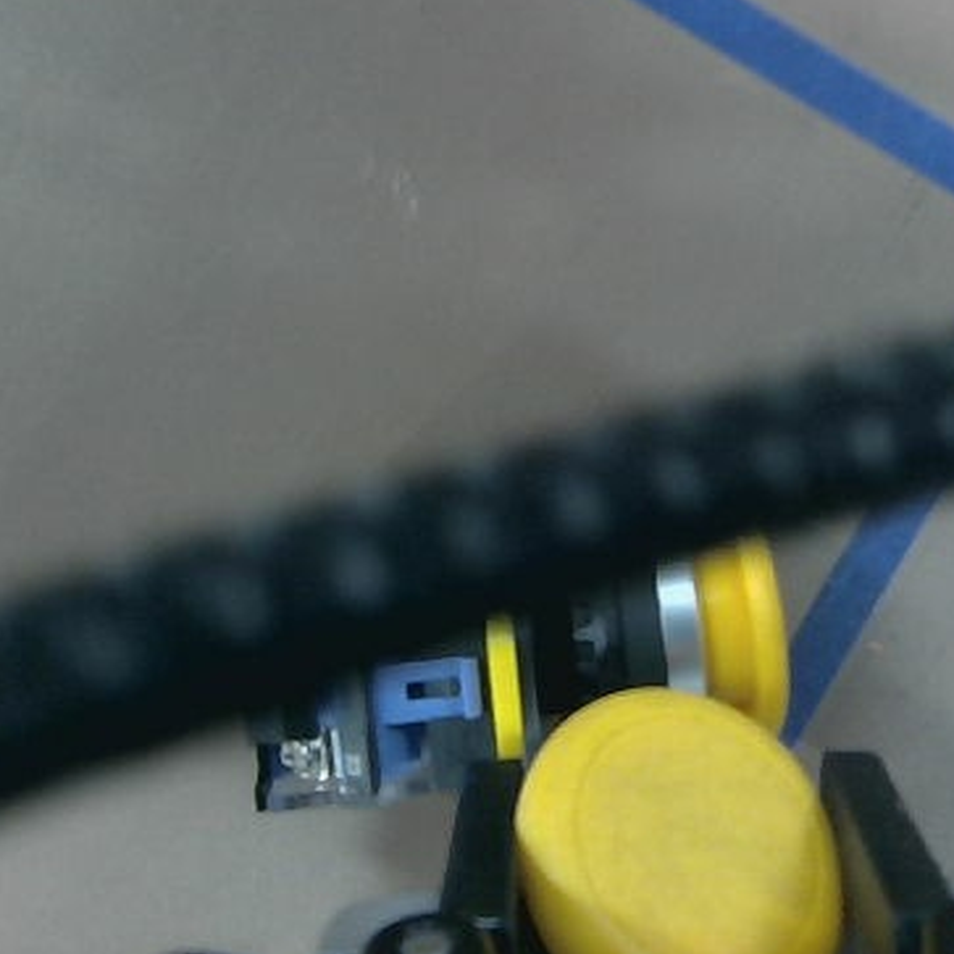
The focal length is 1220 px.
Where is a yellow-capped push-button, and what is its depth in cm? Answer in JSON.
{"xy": [681, 886], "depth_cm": 13.4}
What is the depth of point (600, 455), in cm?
20.5
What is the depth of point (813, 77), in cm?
20.7
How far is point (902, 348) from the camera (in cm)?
21.0
